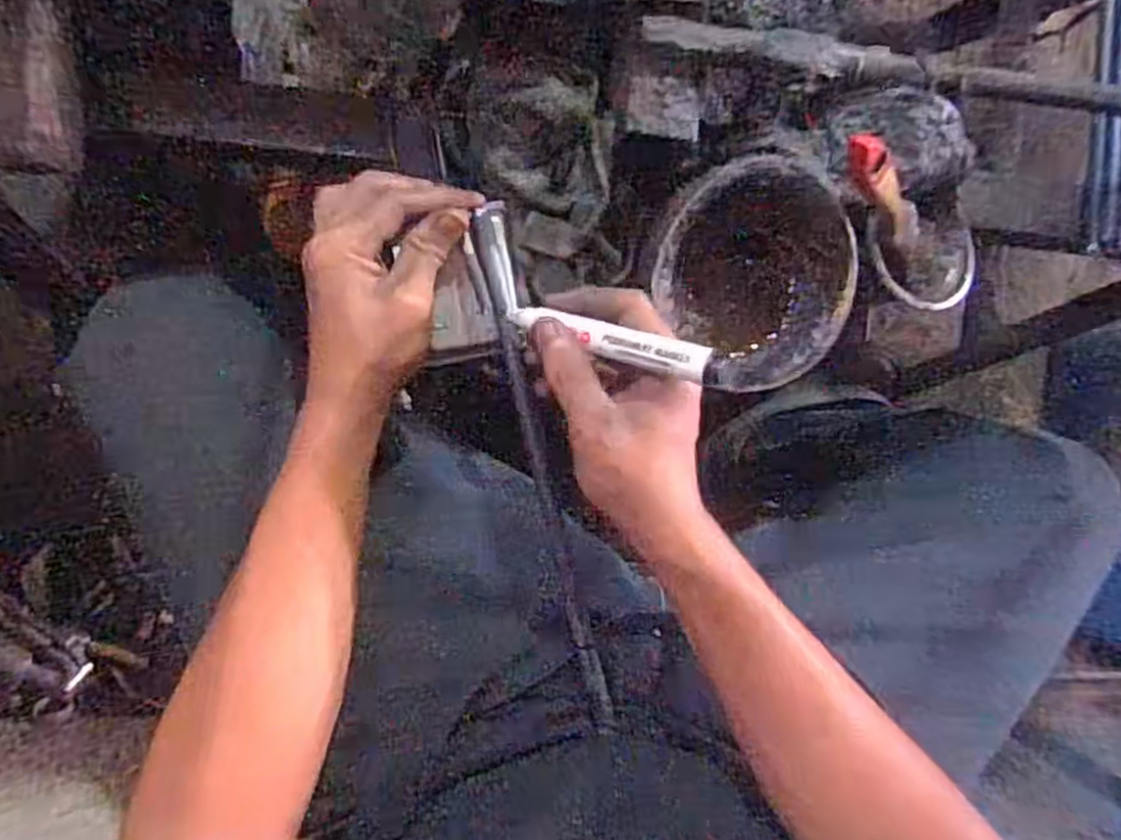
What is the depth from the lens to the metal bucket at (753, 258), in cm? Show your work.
Edges: (753, 154), (753, 393)
Actual size across the line of sight: about 13.8 cm
Size in the image = 393 - 154 = 239 px
Focal length: about 750 px
Depth = focal length * actual size / size in the image = 750 * 13.8 / 239 = 43.3 cm
